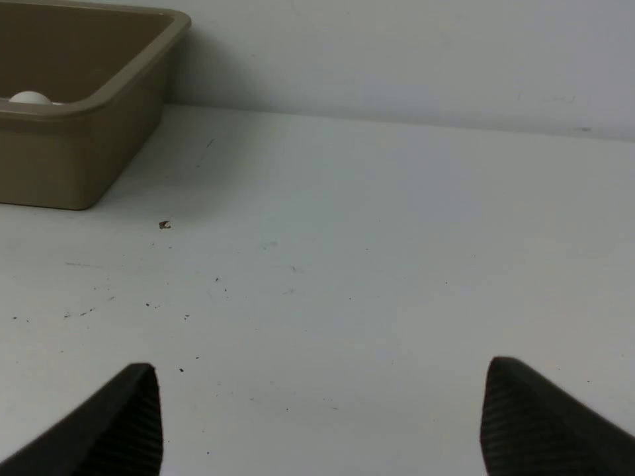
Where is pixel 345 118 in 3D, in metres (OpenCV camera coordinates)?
(0.028, -0.120, 0.607)

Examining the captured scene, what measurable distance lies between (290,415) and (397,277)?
0.13 m

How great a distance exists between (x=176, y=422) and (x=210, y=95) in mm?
394

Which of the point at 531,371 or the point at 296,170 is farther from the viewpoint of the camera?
the point at 296,170

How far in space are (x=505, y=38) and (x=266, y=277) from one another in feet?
1.09

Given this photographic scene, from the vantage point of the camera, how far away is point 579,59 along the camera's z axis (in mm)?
558

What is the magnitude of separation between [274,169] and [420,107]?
17.9 centimetres

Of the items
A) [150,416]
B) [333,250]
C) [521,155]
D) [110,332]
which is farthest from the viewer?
[521,155]

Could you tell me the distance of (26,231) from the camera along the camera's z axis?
0.41 m

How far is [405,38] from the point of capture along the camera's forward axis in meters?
0.56

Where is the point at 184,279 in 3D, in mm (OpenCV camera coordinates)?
(-85, 26, 381)

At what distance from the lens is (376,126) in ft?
1.92

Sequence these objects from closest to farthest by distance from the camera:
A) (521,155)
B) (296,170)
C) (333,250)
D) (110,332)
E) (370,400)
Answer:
1. (370,400)
2. (110,332)
3. (333,250)
4. (296,170)
5. (521,155)

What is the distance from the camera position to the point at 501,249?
0.43 meters

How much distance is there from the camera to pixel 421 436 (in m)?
0.29

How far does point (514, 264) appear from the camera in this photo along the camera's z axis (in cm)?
41.4

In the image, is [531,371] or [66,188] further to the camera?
[66,188]

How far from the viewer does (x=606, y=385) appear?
32.9 cm

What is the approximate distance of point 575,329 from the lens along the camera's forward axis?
14.34 inches

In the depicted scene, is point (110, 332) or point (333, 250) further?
point (333, 250)

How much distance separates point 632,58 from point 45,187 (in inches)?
20.01

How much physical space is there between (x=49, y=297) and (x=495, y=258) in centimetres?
29.1

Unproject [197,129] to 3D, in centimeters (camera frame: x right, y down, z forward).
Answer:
(-11.2, -10.1, 55.9)
